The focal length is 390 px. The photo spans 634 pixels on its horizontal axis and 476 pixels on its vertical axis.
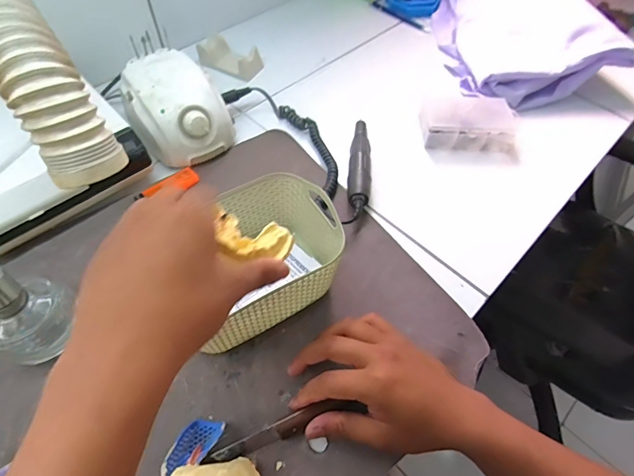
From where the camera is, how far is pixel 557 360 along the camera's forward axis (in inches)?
29.47

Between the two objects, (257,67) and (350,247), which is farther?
(257,67)

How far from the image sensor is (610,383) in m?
0.698

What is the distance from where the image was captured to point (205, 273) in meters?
0.219

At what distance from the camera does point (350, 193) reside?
1.481ft

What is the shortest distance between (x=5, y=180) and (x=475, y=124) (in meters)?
0.545

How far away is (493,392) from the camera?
1.130 metres

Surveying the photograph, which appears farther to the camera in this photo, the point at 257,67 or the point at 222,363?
the point at 257,67

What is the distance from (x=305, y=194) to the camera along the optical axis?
0.384 metres

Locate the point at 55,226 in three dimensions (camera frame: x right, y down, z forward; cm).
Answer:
(-28.5, -1.2, 42.5)

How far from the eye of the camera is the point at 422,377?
31.0 cm

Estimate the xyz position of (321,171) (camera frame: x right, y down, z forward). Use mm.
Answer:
(5, -84, 493)

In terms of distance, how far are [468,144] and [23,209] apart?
0.522 metres

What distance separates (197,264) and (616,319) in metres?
0.962

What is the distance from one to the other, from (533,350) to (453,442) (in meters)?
0.566

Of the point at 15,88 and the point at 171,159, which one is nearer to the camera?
the point at 15,88

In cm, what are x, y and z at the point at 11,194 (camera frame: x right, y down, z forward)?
(-30.1, -4.3, 38.4)

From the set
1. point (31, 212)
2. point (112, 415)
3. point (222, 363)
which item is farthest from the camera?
point (31, 212)

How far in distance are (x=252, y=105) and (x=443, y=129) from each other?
0.266 metres

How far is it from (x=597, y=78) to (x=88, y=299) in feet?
2.373

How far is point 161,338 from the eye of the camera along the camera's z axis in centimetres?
19.3

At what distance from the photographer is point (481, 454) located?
31.1cm

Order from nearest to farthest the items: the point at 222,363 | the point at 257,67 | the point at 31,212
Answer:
1. the point at 222,363
2. the point at 31,212
3. the point at 257,67
